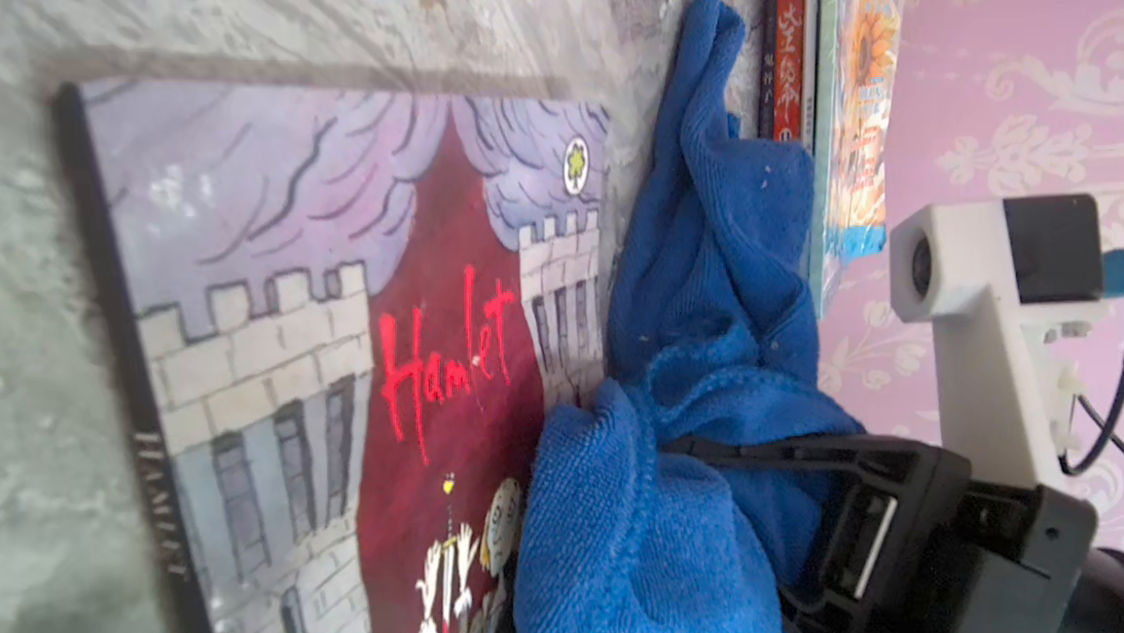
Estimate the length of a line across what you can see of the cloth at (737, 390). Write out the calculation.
True span: about 8.0 cm
Edges: (607, 351), (860, 428)
Apparent span = sqrt((860 - 607)^2 + (428 - 351)^2) = 264 px
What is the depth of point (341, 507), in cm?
11.8
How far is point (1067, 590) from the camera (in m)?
0.152
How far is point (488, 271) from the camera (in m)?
0.152
